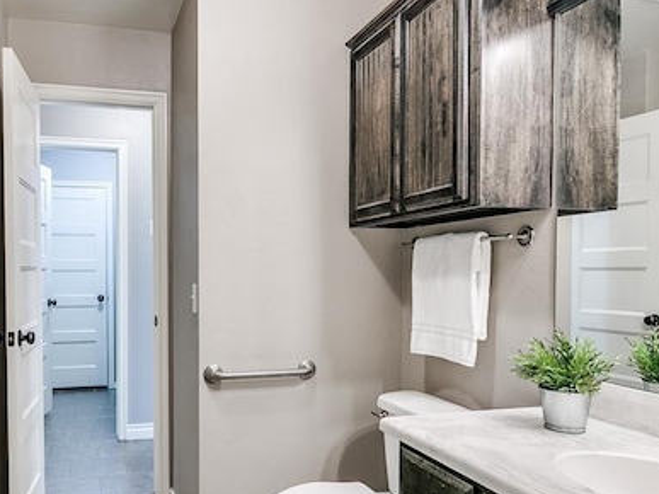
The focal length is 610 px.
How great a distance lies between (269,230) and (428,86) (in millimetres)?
908

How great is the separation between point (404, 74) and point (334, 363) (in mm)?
1248

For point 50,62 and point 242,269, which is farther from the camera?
point 50,62

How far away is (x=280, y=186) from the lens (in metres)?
2.63

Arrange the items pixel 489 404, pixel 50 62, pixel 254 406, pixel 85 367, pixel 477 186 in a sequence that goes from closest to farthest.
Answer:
pixel 477 186 → pixel 489 404 → pixel 254 406 → pixel 50 62 → pixel 85 367

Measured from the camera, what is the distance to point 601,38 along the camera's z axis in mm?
1807

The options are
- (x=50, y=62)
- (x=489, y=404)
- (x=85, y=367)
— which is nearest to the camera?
(x=489, y=404)

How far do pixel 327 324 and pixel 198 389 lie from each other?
2.05 ft

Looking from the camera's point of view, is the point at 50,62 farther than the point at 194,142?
Yes

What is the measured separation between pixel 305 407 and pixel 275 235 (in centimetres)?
76

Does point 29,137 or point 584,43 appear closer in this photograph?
point 584,43

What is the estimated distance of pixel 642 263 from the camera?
1666 millimetres

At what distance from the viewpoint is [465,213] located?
2.17 m

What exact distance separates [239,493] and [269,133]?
60.0 inches

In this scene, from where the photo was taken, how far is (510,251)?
2.10m

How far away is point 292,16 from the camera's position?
2.67 m

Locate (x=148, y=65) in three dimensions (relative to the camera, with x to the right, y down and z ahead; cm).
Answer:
(-96, -96, 323)

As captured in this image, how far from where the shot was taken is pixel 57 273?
5.98 meters

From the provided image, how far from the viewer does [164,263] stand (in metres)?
3.24

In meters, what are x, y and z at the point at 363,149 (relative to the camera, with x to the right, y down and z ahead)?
(0.13, -0.40, 2.58)

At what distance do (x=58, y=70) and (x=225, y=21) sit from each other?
3.54 feet

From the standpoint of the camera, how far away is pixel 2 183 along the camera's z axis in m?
2.63

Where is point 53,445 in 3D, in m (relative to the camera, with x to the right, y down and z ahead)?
(-1.95, 1.40, 4.13)
